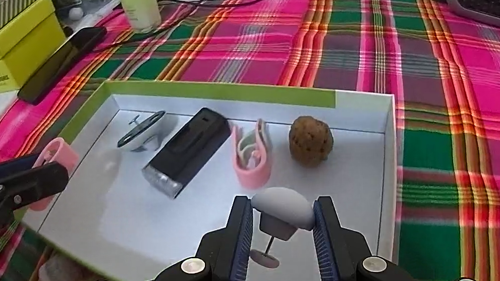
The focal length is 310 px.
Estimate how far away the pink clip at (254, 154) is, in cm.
19.6
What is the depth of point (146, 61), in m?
0.33
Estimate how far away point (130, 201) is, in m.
0.20
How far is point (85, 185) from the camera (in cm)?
20.8
